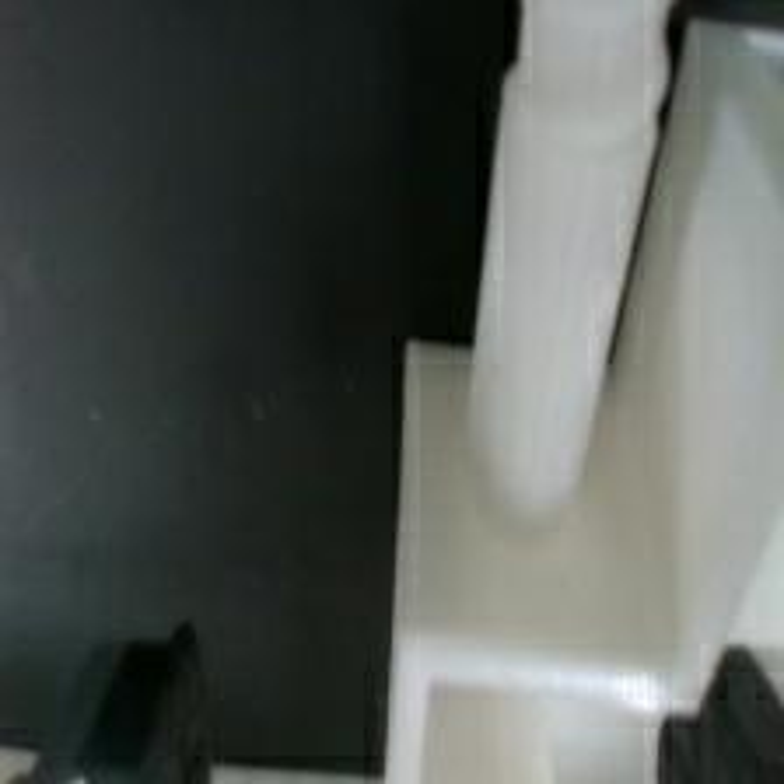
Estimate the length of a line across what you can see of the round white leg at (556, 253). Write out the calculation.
Actual size ≈ 1.4 cm
Endpoints: (488, 243), (626, 264)
Size in pixels = √((626 - 488)² + (264 - 243)²) = 140 px
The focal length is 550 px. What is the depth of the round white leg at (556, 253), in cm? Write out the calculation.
Distance from the camera = focal length × actual size / size in pixels = 550 × 1.4 / 140 = 5.5 cm
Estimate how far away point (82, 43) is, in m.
0.069
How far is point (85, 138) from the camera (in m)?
0.074
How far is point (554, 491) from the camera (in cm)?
6.9
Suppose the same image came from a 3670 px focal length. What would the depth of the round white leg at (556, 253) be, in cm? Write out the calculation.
Distance from the camera = focal length × actual size / size in pixels = 3670 × 1.4 / 140 = 36.7 cm
